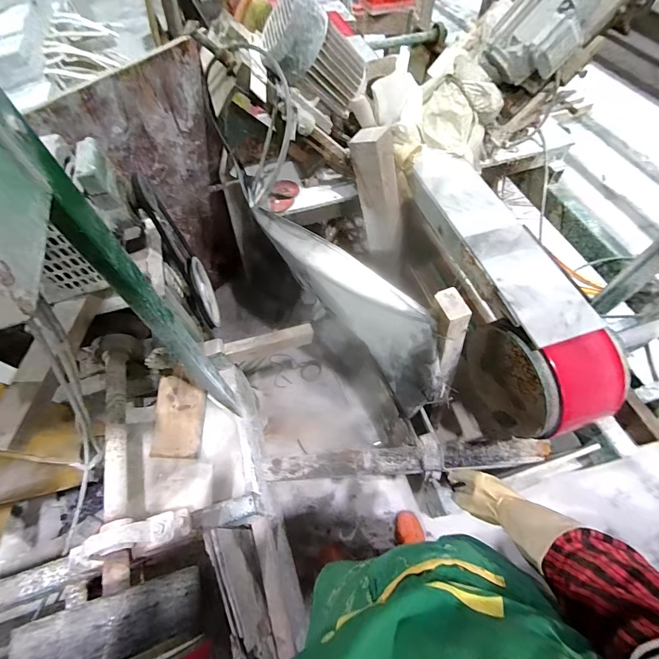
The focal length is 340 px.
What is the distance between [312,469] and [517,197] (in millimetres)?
1850

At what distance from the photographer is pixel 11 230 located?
0.271 metres

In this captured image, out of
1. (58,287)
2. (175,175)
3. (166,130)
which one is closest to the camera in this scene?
(58,287)

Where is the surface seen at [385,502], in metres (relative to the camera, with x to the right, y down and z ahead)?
(0.197, 0.607, 1.200)

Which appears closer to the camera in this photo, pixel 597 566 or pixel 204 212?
pixel 597 566

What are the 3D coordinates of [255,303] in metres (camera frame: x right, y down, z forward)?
(-0.377, -0.132, 1.744)

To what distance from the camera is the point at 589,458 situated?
89.1cm

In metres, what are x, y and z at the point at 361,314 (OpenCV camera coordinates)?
(0.105, -0.047, 1.110)

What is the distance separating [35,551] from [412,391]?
4.378 ft

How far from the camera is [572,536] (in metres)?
0.371

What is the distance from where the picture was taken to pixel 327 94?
804 millimetres

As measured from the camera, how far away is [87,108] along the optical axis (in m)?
0.815

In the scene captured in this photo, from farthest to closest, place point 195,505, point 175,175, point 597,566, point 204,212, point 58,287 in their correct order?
point 204,212 > point 175,175 > point 195,505 > point 58,287 > point 597,566

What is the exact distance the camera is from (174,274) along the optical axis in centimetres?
90.5

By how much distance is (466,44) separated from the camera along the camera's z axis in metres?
1.093

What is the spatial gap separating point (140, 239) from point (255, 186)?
0.334 m

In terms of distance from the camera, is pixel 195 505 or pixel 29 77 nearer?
pixel 195 505

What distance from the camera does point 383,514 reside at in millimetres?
1186

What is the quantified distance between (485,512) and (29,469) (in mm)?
974

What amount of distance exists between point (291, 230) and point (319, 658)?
869 mm

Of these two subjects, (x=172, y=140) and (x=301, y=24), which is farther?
(x=172, y=140)

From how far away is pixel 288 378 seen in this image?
1.450 meters

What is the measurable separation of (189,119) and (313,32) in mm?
534
